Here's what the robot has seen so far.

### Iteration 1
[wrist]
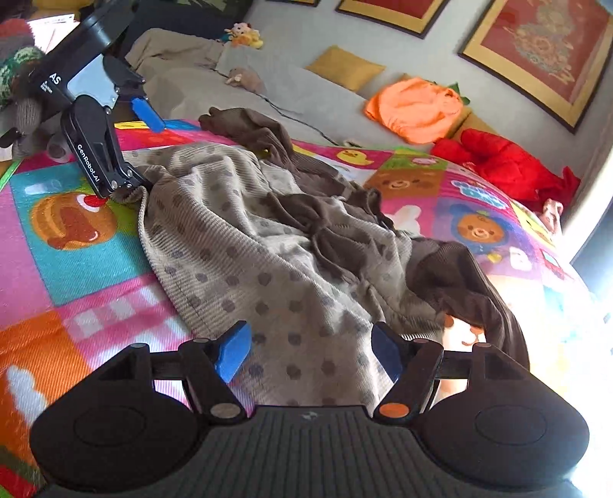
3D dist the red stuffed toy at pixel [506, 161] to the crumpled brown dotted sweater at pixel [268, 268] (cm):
92.3
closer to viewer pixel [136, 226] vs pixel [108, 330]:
pixel [108, 330]

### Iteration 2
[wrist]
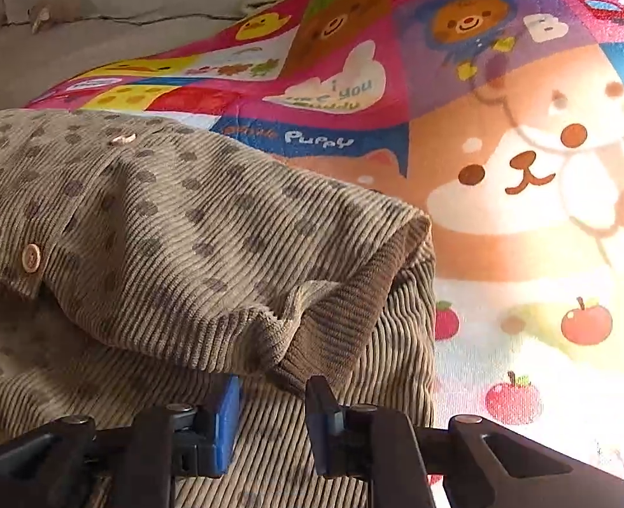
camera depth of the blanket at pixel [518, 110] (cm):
33.7
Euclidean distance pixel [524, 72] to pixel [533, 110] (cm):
4.6
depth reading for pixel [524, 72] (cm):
34.7

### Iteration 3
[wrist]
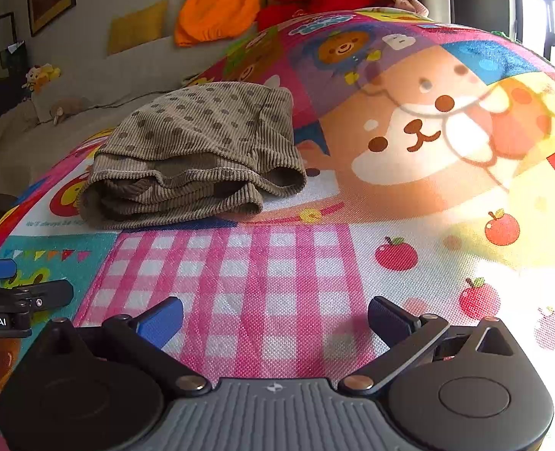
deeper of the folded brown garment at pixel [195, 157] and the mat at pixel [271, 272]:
folded brown garment
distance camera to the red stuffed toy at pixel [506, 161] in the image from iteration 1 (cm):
74.0
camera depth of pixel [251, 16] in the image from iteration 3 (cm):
86.1
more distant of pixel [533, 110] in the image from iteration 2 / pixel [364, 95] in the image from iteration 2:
pixel [364, 95] in the image from iteration 2
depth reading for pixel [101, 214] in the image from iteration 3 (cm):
23.2
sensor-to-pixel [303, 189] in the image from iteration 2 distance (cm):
20.3
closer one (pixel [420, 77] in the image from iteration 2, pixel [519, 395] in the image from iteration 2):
pixel [519, 395] in the image from iteration 2
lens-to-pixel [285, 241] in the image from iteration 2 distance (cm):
18.4
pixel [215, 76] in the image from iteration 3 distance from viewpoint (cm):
71.8
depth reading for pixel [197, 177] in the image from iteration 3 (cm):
21.9
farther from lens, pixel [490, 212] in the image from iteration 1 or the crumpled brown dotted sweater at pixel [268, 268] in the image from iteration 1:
pixel [490, 212] in the image from iteration 1
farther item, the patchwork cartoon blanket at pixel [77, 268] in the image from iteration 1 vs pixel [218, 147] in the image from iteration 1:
pixel [218, 147] in the image from iteration 1
